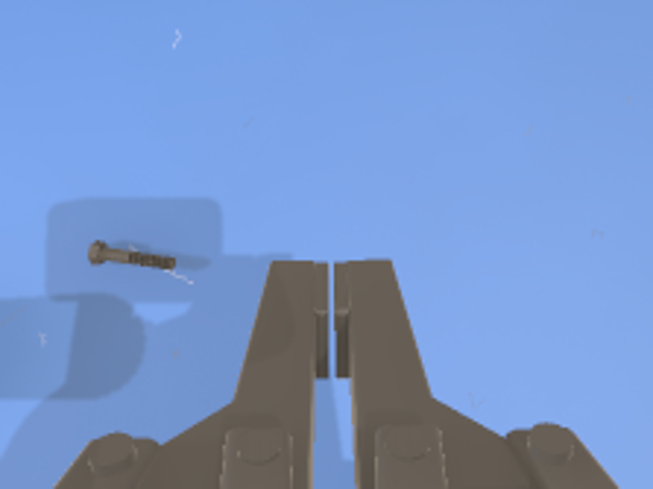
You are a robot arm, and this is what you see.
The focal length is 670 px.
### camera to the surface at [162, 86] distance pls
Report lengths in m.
0.212 meters.

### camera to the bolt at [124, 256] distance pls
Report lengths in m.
0.199 meters.

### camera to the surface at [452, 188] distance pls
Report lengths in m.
0.199 meters.

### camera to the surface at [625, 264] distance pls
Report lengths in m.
0.190 meters.

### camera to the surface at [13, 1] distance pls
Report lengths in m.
0.222 meters.

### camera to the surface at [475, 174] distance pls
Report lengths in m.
0.199 meters.

